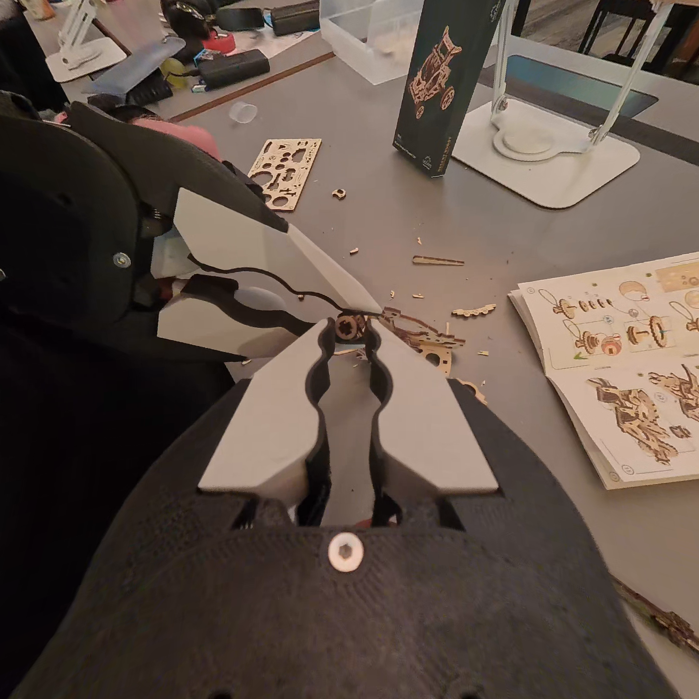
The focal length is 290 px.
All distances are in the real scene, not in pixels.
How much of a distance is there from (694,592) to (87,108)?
372mm

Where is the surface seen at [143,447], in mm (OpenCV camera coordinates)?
(-149, 71, 213)

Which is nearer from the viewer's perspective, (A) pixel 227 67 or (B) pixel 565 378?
(B) pixel 565 378

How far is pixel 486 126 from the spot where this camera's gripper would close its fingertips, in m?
0.454

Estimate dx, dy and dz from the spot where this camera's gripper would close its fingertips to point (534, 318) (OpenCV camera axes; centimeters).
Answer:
(15.9, -1.2, 10.0)

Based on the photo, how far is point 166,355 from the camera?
0.457 feet

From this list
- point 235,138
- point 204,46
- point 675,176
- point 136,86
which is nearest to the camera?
point 675,176

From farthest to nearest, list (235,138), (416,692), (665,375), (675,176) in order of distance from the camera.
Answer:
1. (235,138)
2. (675,176)
3. (665,375)
4. (416,692)

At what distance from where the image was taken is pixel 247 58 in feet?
1.876

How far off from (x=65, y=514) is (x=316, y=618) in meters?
0.192

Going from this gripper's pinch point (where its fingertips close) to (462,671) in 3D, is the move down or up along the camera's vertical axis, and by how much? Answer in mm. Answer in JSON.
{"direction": "down", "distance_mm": 57}

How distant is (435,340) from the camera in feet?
0.841

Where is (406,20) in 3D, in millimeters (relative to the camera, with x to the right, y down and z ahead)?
(90, -521, 465)

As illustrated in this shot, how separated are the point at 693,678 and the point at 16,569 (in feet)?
1.133

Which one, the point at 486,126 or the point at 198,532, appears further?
the point at 486,126

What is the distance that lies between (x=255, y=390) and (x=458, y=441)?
0.194ft

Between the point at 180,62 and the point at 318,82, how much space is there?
0.274m

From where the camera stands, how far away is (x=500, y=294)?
0.290m

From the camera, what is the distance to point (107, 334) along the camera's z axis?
0.130m

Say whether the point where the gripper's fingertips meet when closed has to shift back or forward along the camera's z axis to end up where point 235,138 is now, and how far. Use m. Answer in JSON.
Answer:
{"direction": "forward", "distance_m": 0.332}

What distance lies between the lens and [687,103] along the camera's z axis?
409mm

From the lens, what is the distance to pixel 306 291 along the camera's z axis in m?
0.135

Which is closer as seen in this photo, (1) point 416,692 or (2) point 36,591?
(1) point 416,692

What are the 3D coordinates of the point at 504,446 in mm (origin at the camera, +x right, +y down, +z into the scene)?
(38, 24, 73)

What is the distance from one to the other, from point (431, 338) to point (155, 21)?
1231mm

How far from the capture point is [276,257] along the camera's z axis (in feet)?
0.411

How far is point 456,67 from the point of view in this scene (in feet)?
0.985
